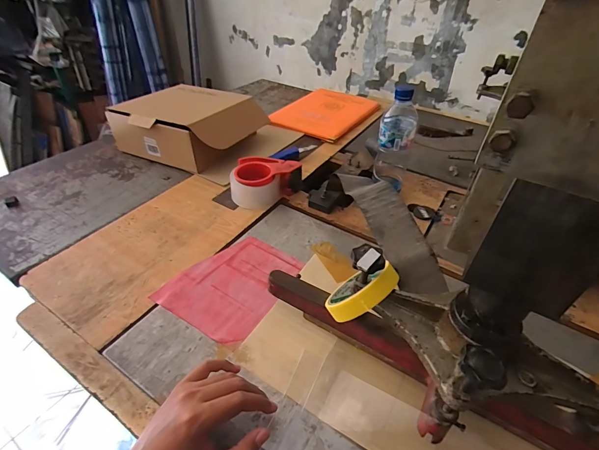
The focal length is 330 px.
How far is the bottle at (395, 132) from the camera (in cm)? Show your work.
Opposite edges: (408, 84), (383, 180)
True span ≈ 19.5 cm
Span in pixels = √((408 - 383)² + (180 - 84)²) = 99 px
Depth = focal length · true span / span in pixels = 330 · 19.5 / 99 = 65.0 cm
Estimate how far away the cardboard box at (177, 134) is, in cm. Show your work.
Opposite edges: (118, 149), (259, 105)
True span ≈ 37.7 cm
Span in pixels = √((259 - 118)² + (149 - 105)²) = 148 px
Depth = focal length · true span / span in pixels = 330 · 37.7 / 148 = 84.1 cm
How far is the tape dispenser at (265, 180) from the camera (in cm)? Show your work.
Opposite edges: (229, 179), (301, 179)
True span ≈ 14.9 cm
Span in pixels = 301 - 229 = 72 px
Depth = focal length · true span / span in pixels = 330 · 14.9 / 72 = 68.3 cm
